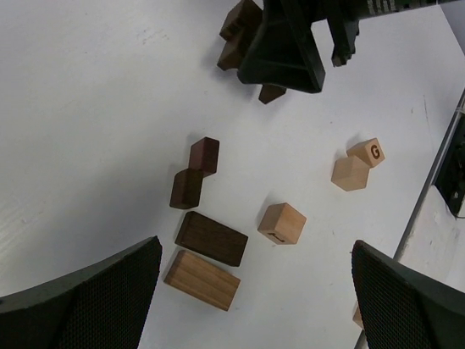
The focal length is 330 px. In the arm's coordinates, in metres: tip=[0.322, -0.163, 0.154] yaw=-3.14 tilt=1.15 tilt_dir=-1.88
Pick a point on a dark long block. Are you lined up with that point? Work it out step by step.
Dark long block: at (212, 239)
Spot straight below the gripper: (159, 251)
Offset right in the picture: about 0.041 m
Offset up in the picture: about 0.011 m
Picture right, in the arm's axes = (cos(yaw), sin(yaw)) = (cos(-3.14), sin(-3.14)) = (-1.000, -0.002)
Picture up, in the arm's axes = (-sin(yaw), cos(yaw)) = (0.002, -1.000)
Move = offset right * picture right + offset up * picture up = 0.041 * (-1.000, -0.002) + 0.011 * (0.002, -1.000) = (-0.041, -0.011) m
Target = tip + move = (0.322, -0.163) + (-0.041, -0.011) = (0.281, -0.174) m
Length of the move = sqrt((-0.041)^2 + (-0.011)^2) = 0.042 m
Lined up (within 0.02 m)? 0.042 >= 0.02, so no
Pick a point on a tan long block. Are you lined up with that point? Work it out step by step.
Tan long block: at (202, 279)
Spot straight below the gripper: (159, 251)
Offset right in the picture: about 0.033 m
Offset up in the picture: about -0.022 m
Picture right, in the arm's axes = (cos(yaw), sin(yaw)) = (cos(-3.14), sin(-3.14)) = (-1.000, -0.002)
Picture up, in the arm's axes = (-sin(yaw), cos(yaw)) = (0.002, -1.000)
Move = offset right * picture right + offset up * picture up = 0.033 * (-1.000, -0.002) + (-0.022) * (0.002, -1.000) = (-0.033, 0.022) m
Target = tip + move = (0.322, -0.163) + (-0.033, 0.022) = (0.289, -0.141) m
Length of the move = sqrt((-0.033)^2 + 0.022^2) = 0.040 m
Lined up (within 0.02 m)? 0.040 >= 0.02, so no
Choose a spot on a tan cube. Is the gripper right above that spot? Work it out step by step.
Tan cube: at (283, 222)
Spot straight below the gripper: (159, 251)
Offset right in the picture: about 0.106 m
Offset up in the picture: about 0.030 m
Picture right, in the arm's axes = (cos(yaw), sin(yaw)) = (cos(-3.14), sin(-3.14)) = (-1.000, -0.002)
Picture up, in the arm's axes = (-sin(yaw), cos(yaw)) = (0.002, -1.000)
Move = offset right * picture right + offset up * picture up = 0.106 * (-1.000, -0.002) + 0.030 * (0.002, -1.000) = (-0.106, -0.030) m
Target = tip + move = (0.322, -0.163) + (-0.106, -0.030) = (0.216, -0.193) m
Length of the move = sqrt((-0.106)^2 + (-0.030)^2) = 0.110 m
Lined up (within 0.02 m)? 0.110 >= 0.02, so no
